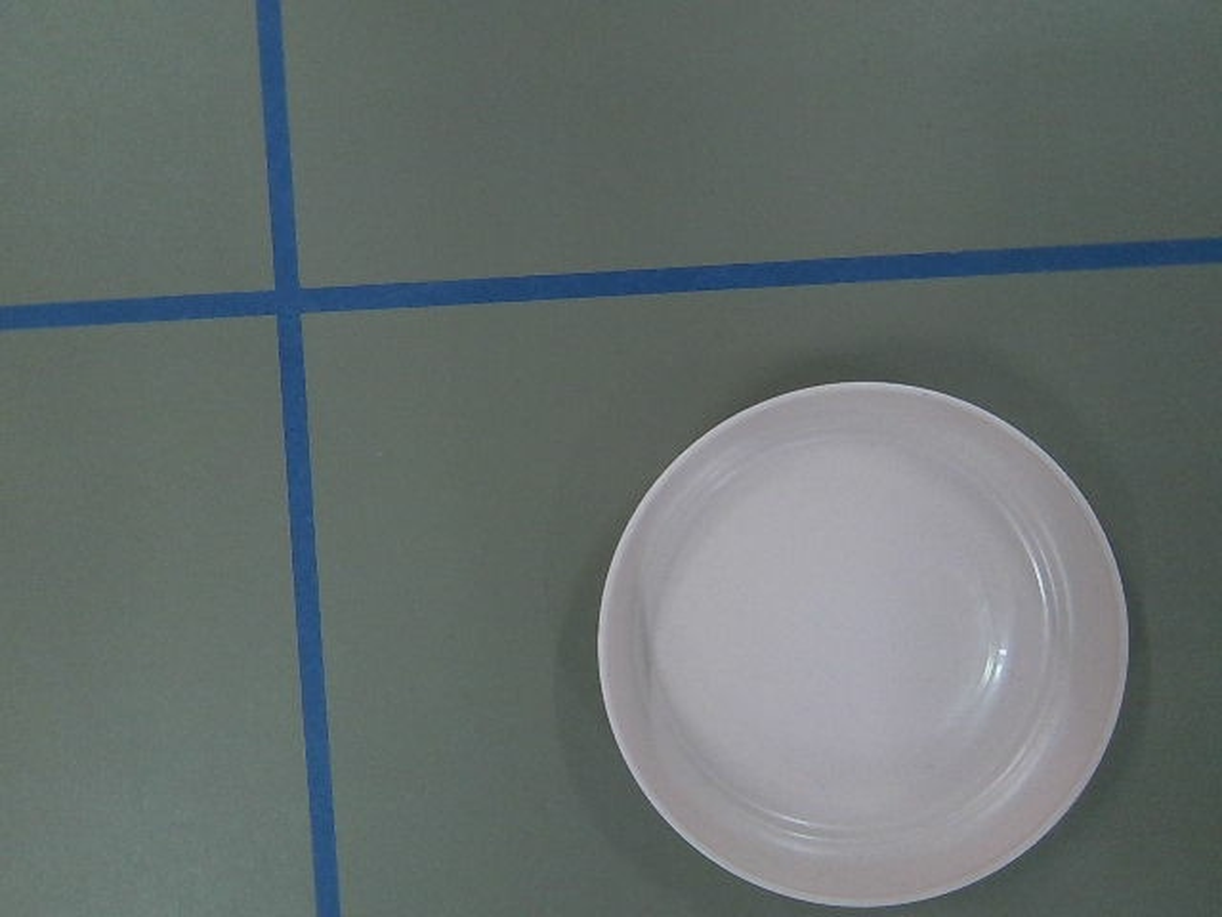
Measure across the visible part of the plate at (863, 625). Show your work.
True span ≈ 20.1 cm
Opposite edges: (598, 643), (1125, 643)
Span in pixels = 1125 - 598 = 527 px
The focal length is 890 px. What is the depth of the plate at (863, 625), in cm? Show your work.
Depth = focal length · true span / span in pixels = 890 · 20.1 / 527 = 33.9 cm
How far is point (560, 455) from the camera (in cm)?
36.5
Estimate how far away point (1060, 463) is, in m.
0.358
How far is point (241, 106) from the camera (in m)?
0.363
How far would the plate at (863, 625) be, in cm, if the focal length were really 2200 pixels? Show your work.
Depth = focal length · true span / span in pixels = 2200 · 20.1 / 527 = 83.9 cm
